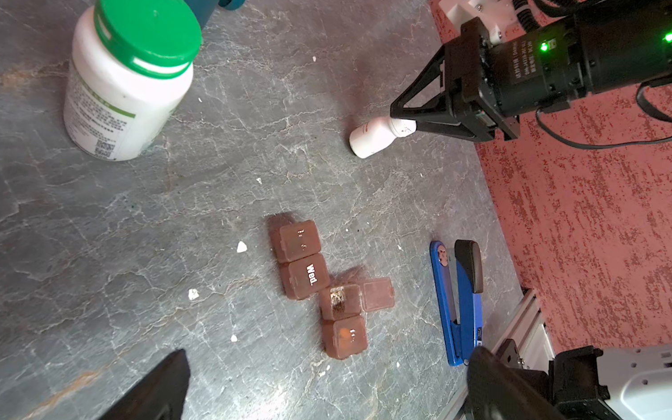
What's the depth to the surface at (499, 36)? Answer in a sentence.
The distance from the camera to the surface at (499, 36) is 10.4 in.
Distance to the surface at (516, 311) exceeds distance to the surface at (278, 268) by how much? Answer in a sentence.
Seen from the camera, the surface at (516, 311) lies further off than the surface at (278, 268) by about 13.7 in.
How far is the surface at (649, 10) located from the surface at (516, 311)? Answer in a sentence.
The distance separating the surface at (649, 10) and the surface at (516, 311) is roughly 21.6 in.
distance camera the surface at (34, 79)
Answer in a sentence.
The surface at (34, 79) is at a depth of 6.9 in.
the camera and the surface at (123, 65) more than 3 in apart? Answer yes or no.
yes
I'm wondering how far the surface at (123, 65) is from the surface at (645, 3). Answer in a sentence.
The real-world distance between the surface at (645, 3) and the surface at (123, 65) is approximately 11.6 in.
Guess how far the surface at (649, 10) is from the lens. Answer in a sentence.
The surface at (649, 10) appears at a camera distance of 7.1 in.
